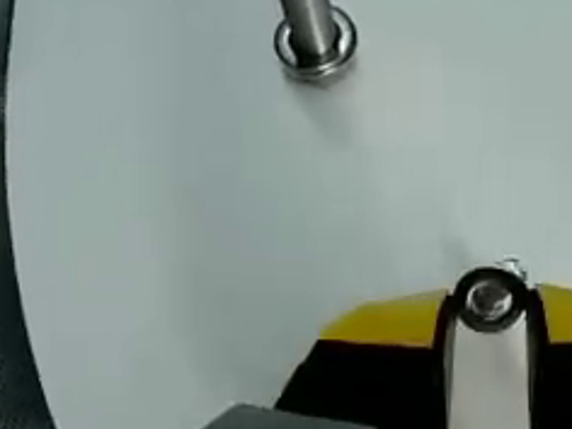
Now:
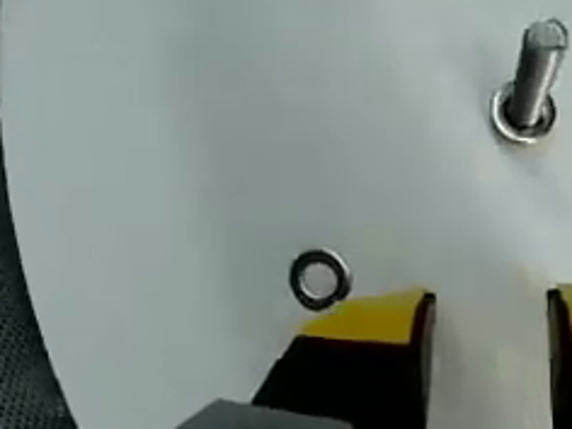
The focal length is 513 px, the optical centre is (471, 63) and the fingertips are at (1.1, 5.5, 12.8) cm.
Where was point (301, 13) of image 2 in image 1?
[296, 166]
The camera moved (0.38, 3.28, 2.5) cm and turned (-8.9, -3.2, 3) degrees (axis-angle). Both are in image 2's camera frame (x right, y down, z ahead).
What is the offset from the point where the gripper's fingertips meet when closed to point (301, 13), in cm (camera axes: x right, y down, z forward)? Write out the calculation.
Same point in image 1: (296, 166)
Lens distortion: too large to triangulate
Estimated depth ≈ 18.0 cm
Right of the camera ≈ -6.2 cm
Down from the camera ≈ -1.8 cm
From the fingertips = (right, down, depth) − fingertips = (-6.2, -1.8, 18.0) − (1.1, 5.5, 12.8) = (-7.3, -7.3, 5.2) cm
Between the fingers? no
